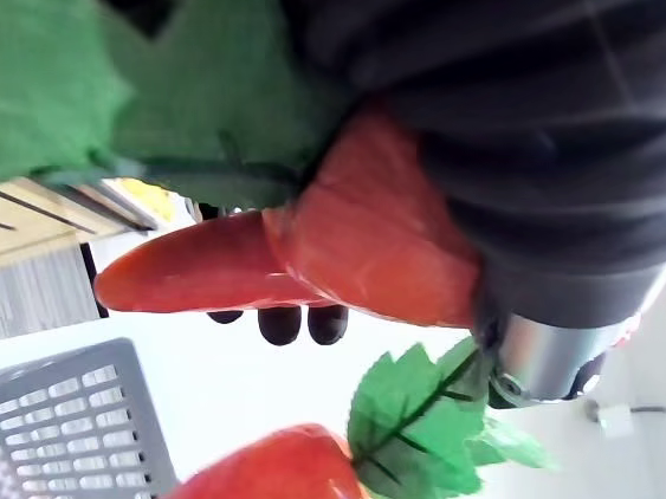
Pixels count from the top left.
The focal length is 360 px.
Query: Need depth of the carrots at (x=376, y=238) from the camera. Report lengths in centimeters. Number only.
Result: 8.4
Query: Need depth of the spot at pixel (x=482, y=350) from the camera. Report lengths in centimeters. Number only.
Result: 9.1
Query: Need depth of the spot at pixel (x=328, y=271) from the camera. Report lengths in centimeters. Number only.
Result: 9.5
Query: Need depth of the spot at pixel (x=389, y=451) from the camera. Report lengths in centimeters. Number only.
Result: 11.3
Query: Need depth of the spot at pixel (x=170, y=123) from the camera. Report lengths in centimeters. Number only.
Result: 7.4
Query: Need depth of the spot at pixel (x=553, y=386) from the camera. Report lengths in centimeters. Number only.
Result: 8.5
